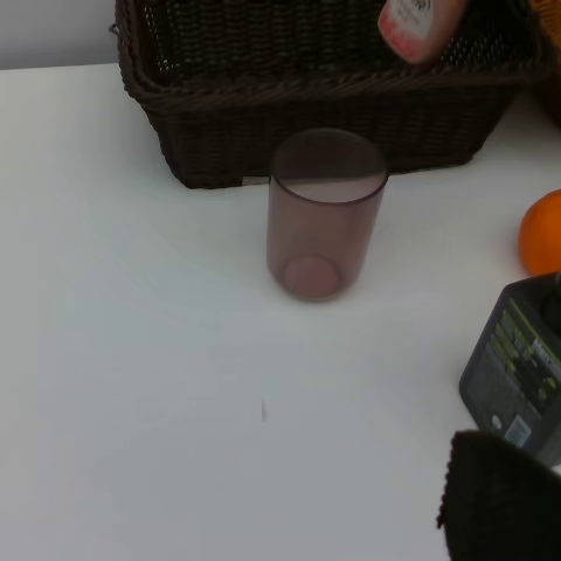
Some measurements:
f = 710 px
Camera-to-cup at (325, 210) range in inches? 15.9
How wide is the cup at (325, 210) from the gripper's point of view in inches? 2.5
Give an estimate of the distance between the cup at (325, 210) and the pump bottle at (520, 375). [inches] 5.2
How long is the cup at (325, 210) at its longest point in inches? 4.4
